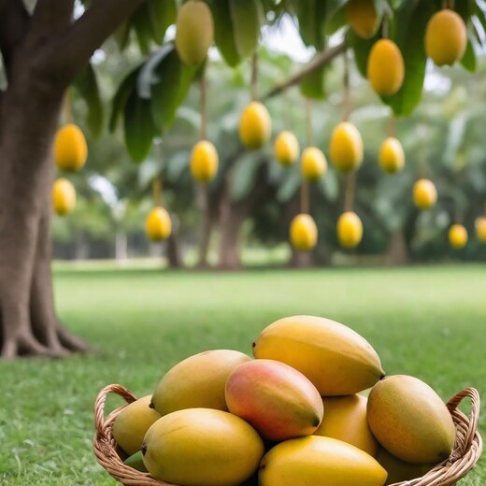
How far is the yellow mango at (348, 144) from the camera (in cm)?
455.9
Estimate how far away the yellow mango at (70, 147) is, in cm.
441.4
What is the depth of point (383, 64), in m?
3.439
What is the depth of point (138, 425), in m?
1.907
